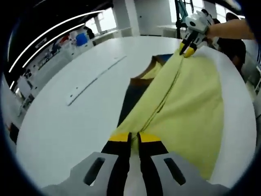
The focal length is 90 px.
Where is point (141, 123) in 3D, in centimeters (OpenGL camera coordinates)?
(1.2, -4.2, -13.1)

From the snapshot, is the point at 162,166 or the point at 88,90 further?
the point at 88,90

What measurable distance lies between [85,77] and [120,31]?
9.944ft

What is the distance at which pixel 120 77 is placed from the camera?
9.42 inches

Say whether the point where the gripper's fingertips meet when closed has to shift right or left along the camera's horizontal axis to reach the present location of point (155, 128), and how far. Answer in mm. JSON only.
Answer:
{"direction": "right", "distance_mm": 36}

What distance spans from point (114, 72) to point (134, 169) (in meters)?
0.257

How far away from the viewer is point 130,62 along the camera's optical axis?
0.294 metres

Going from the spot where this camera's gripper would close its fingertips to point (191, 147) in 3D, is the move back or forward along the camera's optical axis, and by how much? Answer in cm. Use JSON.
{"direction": "back", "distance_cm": 3.7}

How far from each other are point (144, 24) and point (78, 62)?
15.156ft

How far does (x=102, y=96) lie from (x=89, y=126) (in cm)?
7.9

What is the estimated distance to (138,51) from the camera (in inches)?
13.88

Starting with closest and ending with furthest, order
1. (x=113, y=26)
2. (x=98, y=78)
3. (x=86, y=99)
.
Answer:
(x=86, y=99) → (x=98, y=78) → (x=113, y=26)

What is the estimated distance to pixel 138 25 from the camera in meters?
3.501

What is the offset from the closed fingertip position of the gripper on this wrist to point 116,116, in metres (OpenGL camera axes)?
(-0.030, 0.013, -0.035)

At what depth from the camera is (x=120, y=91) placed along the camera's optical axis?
0.663ft

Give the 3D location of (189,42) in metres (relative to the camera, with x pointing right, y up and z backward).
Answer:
(0.207, 0.199, -0.224)

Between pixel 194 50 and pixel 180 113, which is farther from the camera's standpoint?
pixel 194 50

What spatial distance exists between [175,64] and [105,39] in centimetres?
306.5

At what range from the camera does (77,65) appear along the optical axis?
1.410ft

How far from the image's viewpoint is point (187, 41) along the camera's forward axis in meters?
0.224

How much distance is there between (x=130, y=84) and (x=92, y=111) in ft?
0.356

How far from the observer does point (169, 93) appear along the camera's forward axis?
0.531 feet

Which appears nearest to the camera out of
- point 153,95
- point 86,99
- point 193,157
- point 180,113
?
point 193,157

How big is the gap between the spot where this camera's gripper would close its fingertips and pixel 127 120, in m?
0.018

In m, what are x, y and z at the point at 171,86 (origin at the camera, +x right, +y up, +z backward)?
(0.080, 0.021, -0.172)

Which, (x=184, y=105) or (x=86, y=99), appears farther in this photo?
(x=86, y=99)

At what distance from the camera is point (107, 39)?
2346 millimetres
